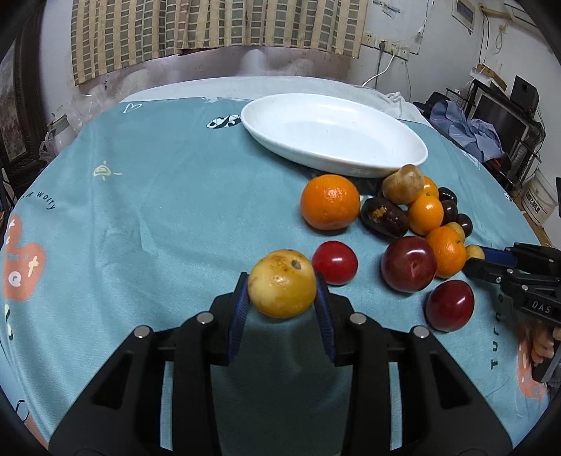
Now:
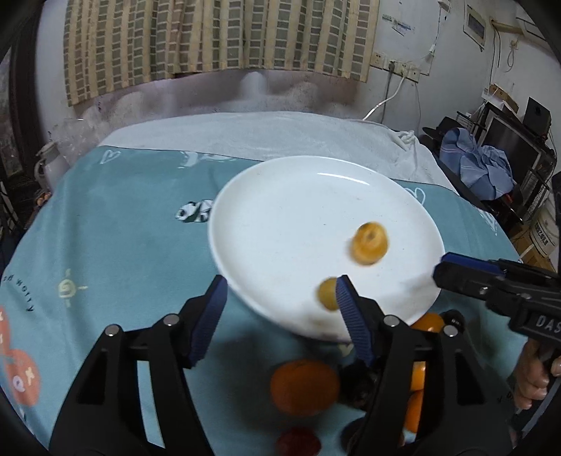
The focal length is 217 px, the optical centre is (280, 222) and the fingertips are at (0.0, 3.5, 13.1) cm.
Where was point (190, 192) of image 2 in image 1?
[218, 113]
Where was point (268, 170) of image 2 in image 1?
[281, 100]
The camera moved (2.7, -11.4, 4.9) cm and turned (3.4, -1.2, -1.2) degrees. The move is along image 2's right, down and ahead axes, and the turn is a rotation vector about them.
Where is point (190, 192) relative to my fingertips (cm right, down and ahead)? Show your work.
Match in image 1: (218, 113)
Lens distortion: too large to triangulate
Depth ≈ 26.7 cm
Right of the camera ≈ -12.0 cm
Down from the camera ≈ -4.0 cm
Offset = (right, down, depth) - fingertips = (-12.0, -4.0, 26.7) - (0.0, 3.5, 13.1) = (-12.0, -7.5, 13.6) cm
Between the fingers? no
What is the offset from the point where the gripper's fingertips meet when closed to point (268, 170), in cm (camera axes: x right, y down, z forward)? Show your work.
Match in image 1: (281, 100)
Lens distortion: too large to triangulate
Depth ≈ 28.2 cm
Right of the camera ≈ -1.6 cm
Down from the camera ≈ -7.0 cm
Offset = (right, down, depth) - fingertips = (-1.6, -7.0, 28.2) - (0.0, 3.5, 13.1) = (-1.6, -10.5, 15.1) cm
Between the fingers? no
